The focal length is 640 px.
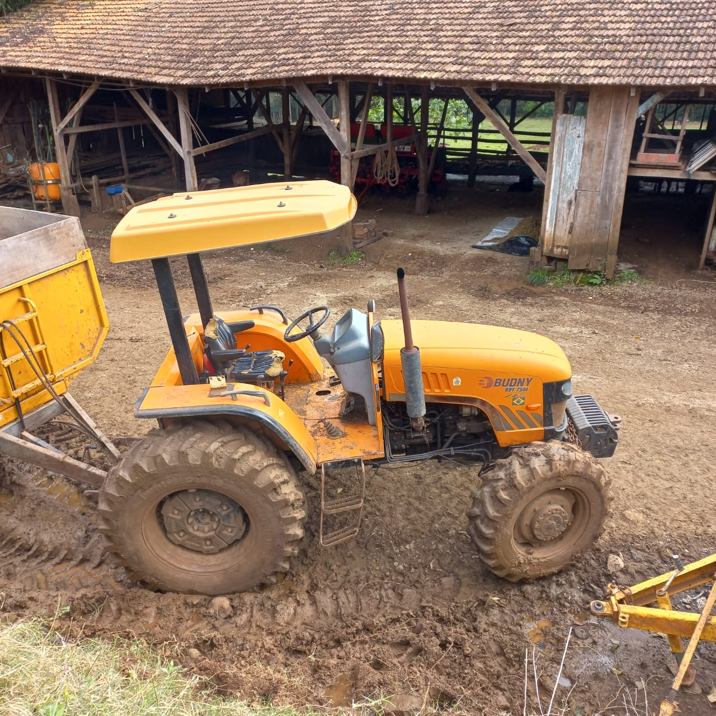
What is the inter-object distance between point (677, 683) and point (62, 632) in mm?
3023

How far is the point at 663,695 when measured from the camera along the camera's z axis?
10.3 ft

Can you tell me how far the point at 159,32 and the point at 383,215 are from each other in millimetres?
5631

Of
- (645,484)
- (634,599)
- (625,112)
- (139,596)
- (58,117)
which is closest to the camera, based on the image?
(634,599)

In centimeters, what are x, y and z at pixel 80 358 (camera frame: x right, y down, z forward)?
(-199, 1, 456)

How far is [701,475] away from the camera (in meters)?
4.91

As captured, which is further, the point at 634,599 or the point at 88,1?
the point at 88,1

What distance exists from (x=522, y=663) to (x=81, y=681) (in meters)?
2.15

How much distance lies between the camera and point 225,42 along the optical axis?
11.5 m

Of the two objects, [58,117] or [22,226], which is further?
[58,117]

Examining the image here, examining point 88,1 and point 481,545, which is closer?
point 481,545

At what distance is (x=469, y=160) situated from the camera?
15836mm

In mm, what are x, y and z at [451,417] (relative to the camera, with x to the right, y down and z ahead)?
(587, 373, 3982)

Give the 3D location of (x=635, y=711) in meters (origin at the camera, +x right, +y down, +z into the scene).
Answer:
(1.33, 1.69, 3.04)

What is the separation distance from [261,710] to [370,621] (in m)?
0.85

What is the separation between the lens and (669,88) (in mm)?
8453

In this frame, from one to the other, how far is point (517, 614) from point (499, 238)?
9126 mm

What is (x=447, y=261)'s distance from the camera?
10.8 m

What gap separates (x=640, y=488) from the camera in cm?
476

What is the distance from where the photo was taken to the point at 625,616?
2.93 m

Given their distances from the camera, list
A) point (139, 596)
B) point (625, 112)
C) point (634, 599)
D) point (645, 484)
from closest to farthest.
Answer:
point (634, 599)
point (139, 596)
point (645, 484)
point (625, 112)

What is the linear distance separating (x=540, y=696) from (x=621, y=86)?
8.25 m

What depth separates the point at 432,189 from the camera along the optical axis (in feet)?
49.2
